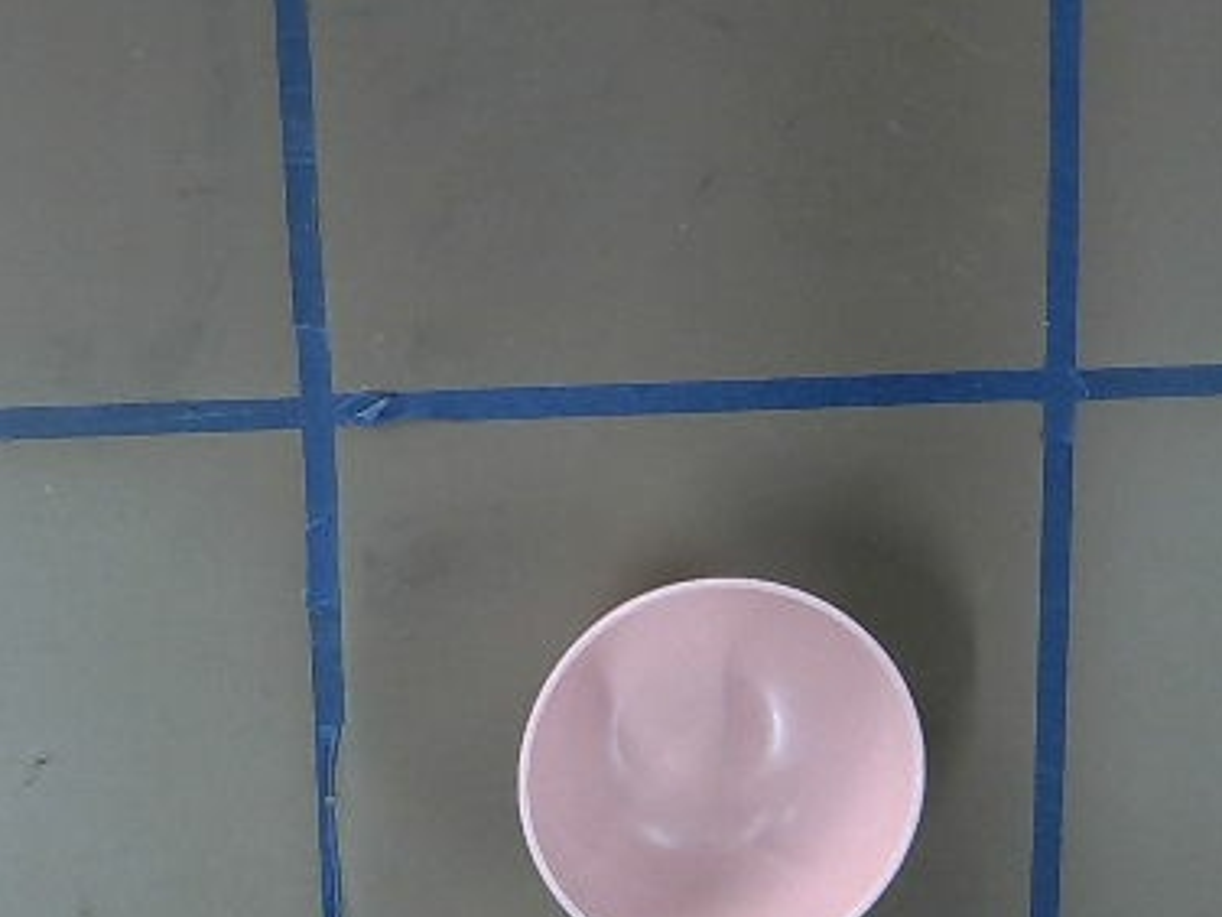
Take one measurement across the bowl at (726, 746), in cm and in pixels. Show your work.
Actual span ≈ 11.7 cm
Opposite edges: (521, 777), (921, 777)
Apparent span = 921 − 521 = 400 px
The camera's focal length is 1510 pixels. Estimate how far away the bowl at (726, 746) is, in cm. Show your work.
Distance from the camera = focal length × actual span / apparent span = 1510 × 11.7 / 400 = 44.2 cm
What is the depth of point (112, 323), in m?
0.461
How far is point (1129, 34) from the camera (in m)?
0.463
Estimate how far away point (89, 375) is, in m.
0.463
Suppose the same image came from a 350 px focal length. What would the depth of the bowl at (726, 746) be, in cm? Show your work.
Distance from the camera = focal length × actual span / apparent span = 350 × 11.7 / 400 = 10.2 cm
